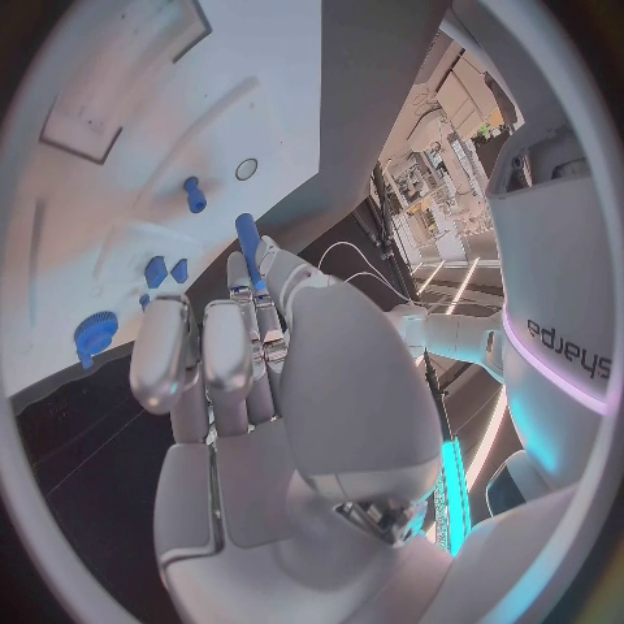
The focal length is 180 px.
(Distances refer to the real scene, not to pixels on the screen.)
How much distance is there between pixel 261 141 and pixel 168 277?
170mm

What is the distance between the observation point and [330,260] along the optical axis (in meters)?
0.639

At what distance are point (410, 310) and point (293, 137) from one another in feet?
1.405

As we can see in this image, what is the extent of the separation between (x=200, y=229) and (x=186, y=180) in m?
0.067

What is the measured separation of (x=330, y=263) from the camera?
25.16 inches

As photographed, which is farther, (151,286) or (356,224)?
(356,224)

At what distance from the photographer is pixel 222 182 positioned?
132 mm

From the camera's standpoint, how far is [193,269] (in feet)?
0.717

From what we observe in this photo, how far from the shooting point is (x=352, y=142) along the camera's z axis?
0.676 ft

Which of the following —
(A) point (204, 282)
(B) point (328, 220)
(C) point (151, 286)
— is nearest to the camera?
(C) point (151, 286)

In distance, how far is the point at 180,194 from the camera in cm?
10.7

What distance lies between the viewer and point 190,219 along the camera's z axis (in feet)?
0.453

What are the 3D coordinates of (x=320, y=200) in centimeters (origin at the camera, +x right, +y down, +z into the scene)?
(3.1, -18.6, 34.2)

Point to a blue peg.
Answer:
[248, 251]

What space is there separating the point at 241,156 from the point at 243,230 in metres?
0.053

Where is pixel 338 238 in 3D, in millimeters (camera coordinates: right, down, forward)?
(125, -222, 641)

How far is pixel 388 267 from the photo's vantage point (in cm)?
65.9

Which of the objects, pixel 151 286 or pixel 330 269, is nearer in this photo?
pixel 151 286
